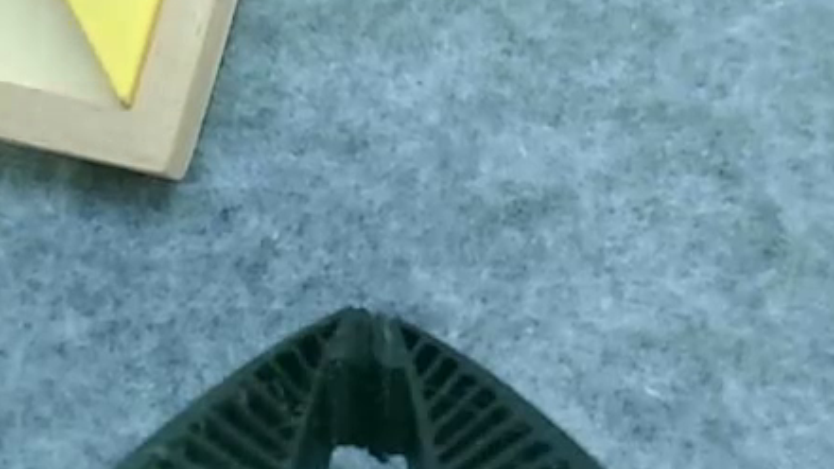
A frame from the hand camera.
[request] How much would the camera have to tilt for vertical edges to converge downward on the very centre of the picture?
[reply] 10°.
